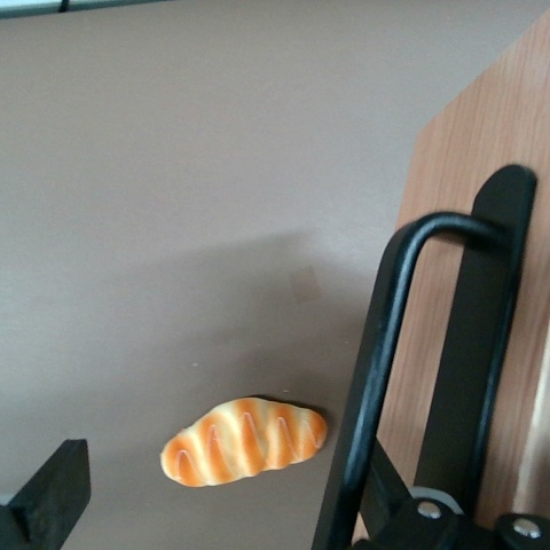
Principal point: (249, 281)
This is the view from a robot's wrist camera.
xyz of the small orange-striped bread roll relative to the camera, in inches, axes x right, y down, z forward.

(-0.2, 4.8, 13.5)

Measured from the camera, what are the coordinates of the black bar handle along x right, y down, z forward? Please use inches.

(1.4, 0.8, 4.7)

